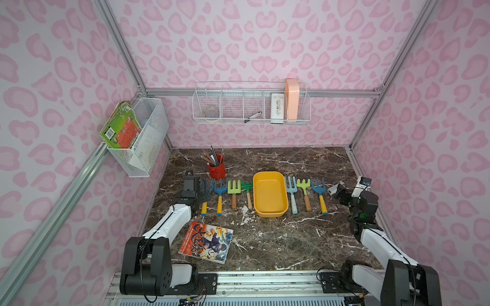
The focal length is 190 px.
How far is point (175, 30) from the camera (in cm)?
79.0
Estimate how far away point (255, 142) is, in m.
1.257
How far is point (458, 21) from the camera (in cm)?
63.7
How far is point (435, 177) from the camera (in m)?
0.735
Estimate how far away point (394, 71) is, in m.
0.875
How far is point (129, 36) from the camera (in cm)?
79.2
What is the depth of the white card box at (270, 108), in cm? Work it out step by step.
Actual span: about 15.0 cm
Edge pixels: (270, 93), (270, 123)
Span in the image = 123 - 93 = 30 px
Depth = focal length * actual span / span in the image = 190 * 15.0 / 30 = 95.0 cm
